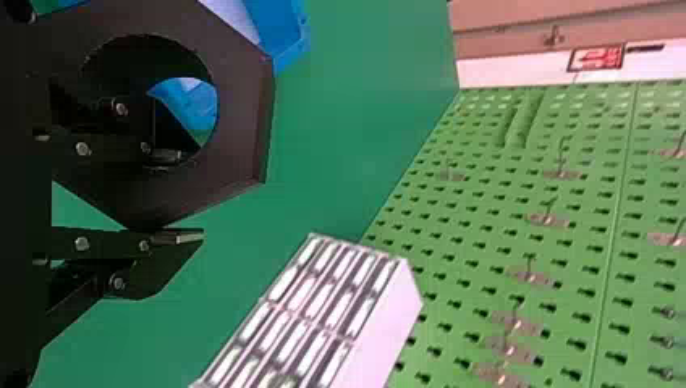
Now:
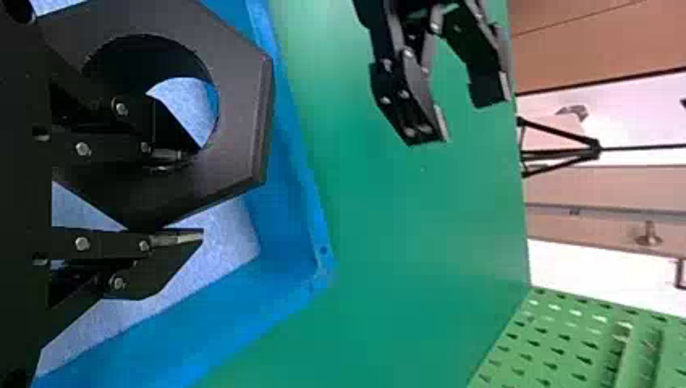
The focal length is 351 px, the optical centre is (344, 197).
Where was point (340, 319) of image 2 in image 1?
[318, 96]
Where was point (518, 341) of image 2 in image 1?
[449, 125]
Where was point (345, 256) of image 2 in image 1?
[313, 50]
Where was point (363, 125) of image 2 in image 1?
out of view
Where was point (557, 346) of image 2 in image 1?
[475, 121]
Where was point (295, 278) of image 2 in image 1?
[289, 44]
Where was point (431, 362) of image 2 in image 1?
[386, 137]
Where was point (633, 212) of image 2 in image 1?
[544, 21]
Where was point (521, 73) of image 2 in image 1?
out of view
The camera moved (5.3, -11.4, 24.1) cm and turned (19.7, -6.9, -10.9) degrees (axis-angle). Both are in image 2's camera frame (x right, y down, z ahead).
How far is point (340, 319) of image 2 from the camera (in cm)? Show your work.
Match in image 1: (318, 96)
Lens distortion: small
Corrected for the turn = (318, 96) rotated by (-19.7, 6.9, 10.9) degrees = (368, 220)
Shift in y = 220 - 319 = -99 px
Pixels from centre = 220 - 197 = 23 px
Depth = (focal length * move down - pixels from centre * move ahead) / shift = (351 * (-11.4) - 23 * 24.1) / (-99) = (-4001.4 - 554.3) / (-99) = -4555.7 / (-99) = 46.0 cm
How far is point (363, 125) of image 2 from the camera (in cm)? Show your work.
Match in image 1: out of view, so can't triangulate
Depth: about 46.0 cm
